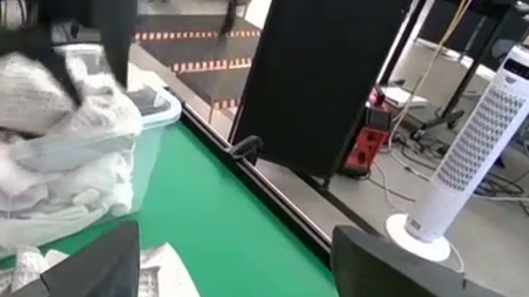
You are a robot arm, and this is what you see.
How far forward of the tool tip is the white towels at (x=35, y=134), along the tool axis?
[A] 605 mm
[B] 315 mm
B
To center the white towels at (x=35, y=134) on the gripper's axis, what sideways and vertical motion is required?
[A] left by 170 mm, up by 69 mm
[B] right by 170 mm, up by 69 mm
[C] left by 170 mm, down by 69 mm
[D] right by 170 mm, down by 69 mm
C
